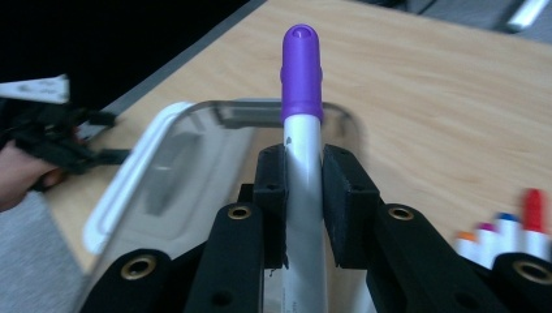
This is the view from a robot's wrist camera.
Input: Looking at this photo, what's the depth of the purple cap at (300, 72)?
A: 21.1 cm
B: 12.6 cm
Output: B: 12.6 cm
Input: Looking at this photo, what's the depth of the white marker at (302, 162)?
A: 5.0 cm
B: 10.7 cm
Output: B: 10.7 cm
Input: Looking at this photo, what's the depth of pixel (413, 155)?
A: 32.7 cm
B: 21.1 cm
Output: A: 32.7 cm
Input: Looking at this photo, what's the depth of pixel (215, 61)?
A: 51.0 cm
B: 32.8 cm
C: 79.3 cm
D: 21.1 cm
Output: A: 51.0 cm
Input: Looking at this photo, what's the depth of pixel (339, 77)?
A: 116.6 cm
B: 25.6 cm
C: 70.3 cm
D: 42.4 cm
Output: D: 42.4 cm
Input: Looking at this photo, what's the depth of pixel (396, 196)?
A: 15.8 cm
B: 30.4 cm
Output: B: 30.4 cm
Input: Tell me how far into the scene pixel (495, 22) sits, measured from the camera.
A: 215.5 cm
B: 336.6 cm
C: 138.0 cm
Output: C: 138.0 cm
